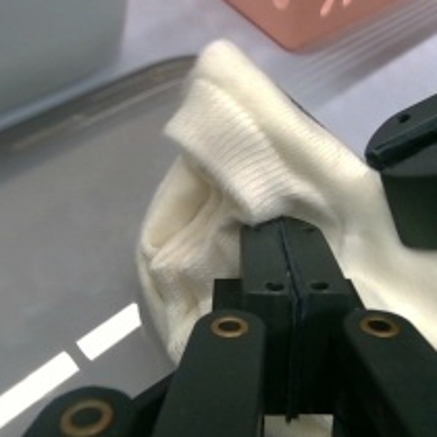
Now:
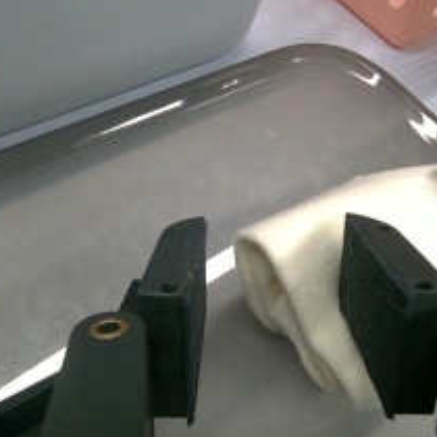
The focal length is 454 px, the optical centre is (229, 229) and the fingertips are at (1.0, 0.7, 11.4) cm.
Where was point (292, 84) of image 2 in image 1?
[171, 99]
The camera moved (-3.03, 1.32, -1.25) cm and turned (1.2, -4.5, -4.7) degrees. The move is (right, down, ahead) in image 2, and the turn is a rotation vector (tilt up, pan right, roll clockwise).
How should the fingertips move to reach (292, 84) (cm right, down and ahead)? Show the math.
Match in image 1: (171, 99)
Lens distortion: small
With the camera's turn undone = (171, 99) rotated by (-1.2, 4.5, 4.7) degrees = (217, 107)
Disparity in x = 217 - 292 = -75 px
Pixels from centre = 217 - 229 = -12 px
Depth = (focal length * move right - pixels from centre * move ahead) / disparity = (454 * (-3.03) - (-12) * (-1.25)) / (-75) = (-1375.62 - 15) / (-75) = -1390.62 / (-75) = 18.5 cm
Right of the camera = (x - centre x) * depth / focal length = (292 - 229) * 18.5 / 454 = 2.6 cm
Down from the camera = (y - centre y) * depth / focal length = (84 - 229) * 18.5 / 454 = -5.9 cm
From the fingertips = (right, down, depth) - fingertips = (2.6, -5.9, 18.5) - (1.0, 0.7, 11.4) = (1.6, -6.6, 7.1) cm
Between the fingers? no
